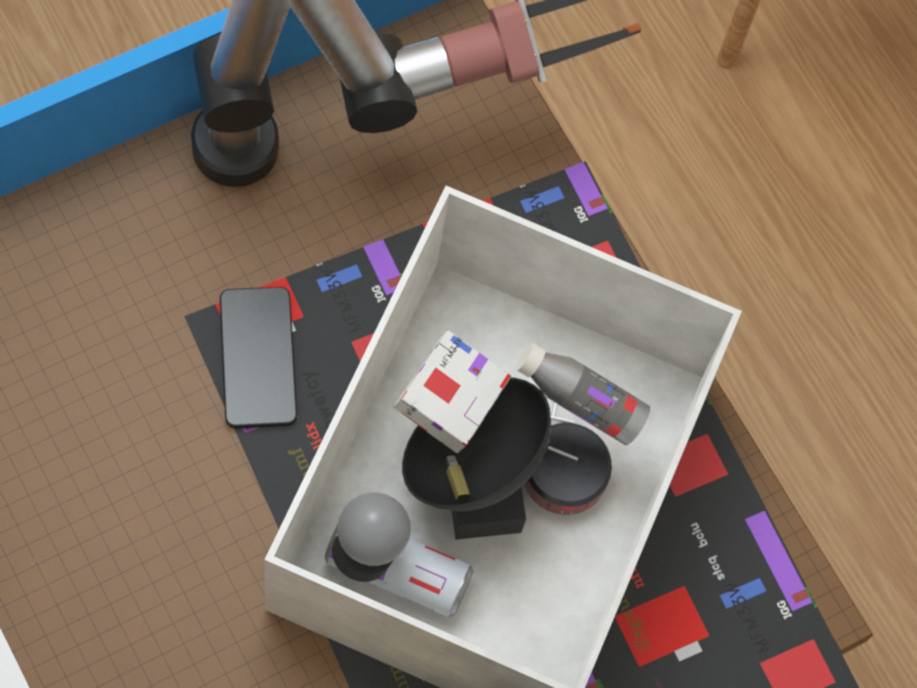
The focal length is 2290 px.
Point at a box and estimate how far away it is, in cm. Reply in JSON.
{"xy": [452, 391], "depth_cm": 212.4}
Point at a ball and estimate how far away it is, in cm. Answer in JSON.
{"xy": [374, 528], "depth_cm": 205.3}
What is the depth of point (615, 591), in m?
2.092
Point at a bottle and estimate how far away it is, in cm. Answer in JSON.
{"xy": [585, 394], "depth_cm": 211.4}
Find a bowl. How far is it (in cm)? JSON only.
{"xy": [486, 453], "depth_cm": 216.9}
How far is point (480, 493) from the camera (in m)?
2.136
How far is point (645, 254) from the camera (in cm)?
313.7
